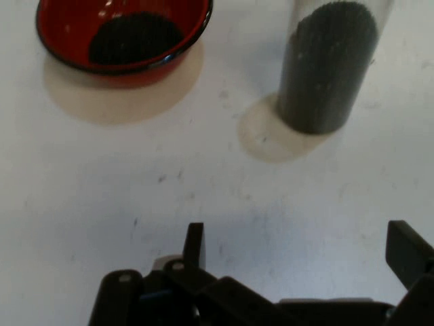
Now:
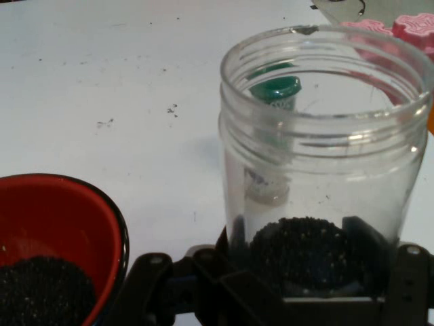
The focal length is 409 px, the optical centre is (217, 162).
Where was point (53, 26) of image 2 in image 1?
out of view
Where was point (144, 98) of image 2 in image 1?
out of view
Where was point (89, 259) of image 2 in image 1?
[180, 19]
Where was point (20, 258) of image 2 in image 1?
[133, 13]
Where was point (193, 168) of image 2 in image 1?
out of view
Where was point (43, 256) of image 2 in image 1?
[149, 14]
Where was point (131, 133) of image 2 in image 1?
out of view
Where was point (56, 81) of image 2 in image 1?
out of view
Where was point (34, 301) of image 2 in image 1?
[146, 39]
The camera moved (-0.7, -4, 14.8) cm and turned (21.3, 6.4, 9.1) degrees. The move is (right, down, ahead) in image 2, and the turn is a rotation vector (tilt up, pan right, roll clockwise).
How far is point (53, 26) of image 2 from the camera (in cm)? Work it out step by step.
Match in image 1: out of view, so can't triangulate
Depth by eye ≈ 64.8 cm
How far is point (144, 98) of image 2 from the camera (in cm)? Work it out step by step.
Match in image 1: out of view, so can't triangulate
Depth by eye ≈ 46.6 cm
